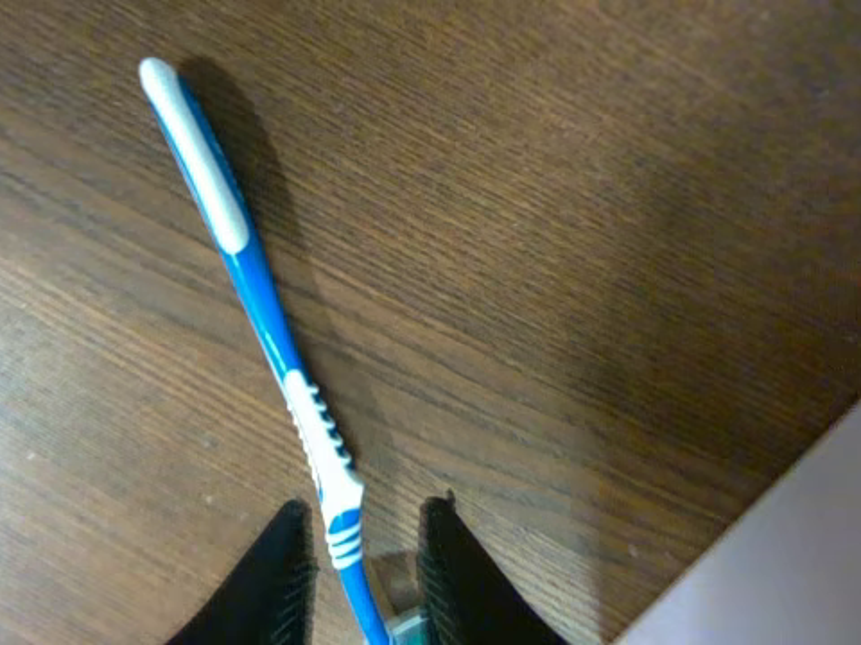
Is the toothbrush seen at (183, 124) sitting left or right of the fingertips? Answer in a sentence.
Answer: The toothbrush seen at (183, 124) lies to the gripper's left.
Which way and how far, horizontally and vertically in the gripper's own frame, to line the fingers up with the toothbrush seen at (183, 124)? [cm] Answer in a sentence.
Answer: To line the gripper up with the toothbrush seen at (183, 124) in its own frame, it should move 4.3 cm left and 5.4 cm up.
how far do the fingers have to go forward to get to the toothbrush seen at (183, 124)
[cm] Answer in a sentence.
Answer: The gripper's remaining advance to be level with the toothbrush seen at (183, 124) is 7.1 cm.
